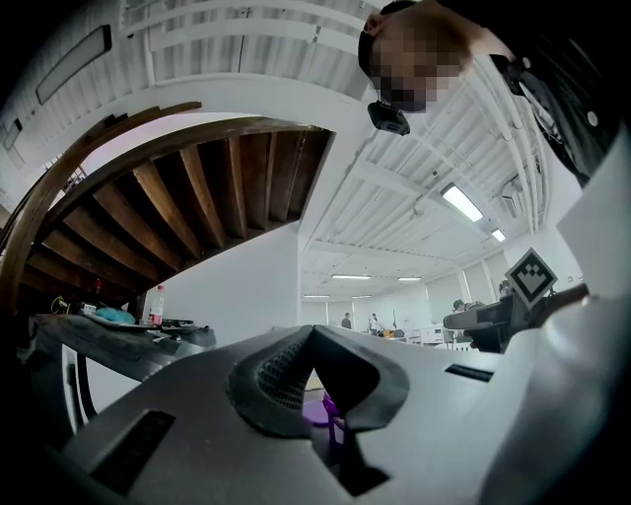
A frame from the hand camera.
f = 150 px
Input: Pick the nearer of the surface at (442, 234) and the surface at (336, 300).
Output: surface at (442, 234)
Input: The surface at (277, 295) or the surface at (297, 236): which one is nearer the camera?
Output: surface at (277, 295)
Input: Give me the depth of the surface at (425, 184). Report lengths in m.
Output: 1.49
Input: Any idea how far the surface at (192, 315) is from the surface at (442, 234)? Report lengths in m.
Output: 4.20
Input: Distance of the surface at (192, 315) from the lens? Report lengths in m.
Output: 1.20
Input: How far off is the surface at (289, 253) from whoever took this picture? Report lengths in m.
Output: 1.82
